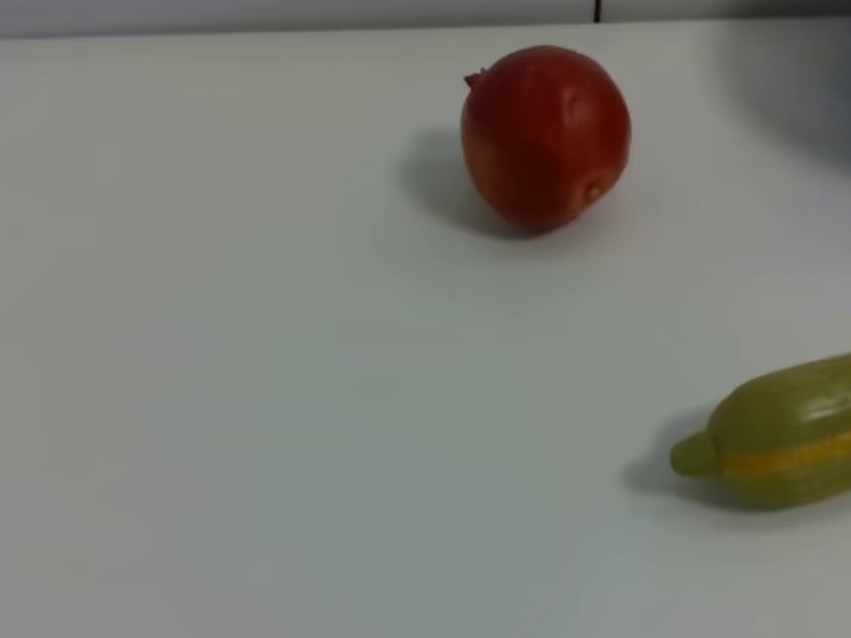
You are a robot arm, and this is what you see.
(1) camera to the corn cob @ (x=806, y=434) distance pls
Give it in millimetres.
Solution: It's about 356 mm away.
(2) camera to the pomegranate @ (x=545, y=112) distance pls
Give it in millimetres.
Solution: It's about 431 mm away.
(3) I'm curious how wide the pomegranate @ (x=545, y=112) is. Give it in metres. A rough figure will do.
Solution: About 0.07 m.
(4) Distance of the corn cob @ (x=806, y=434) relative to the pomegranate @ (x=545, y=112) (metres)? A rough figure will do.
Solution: I'd say 0.16 m.
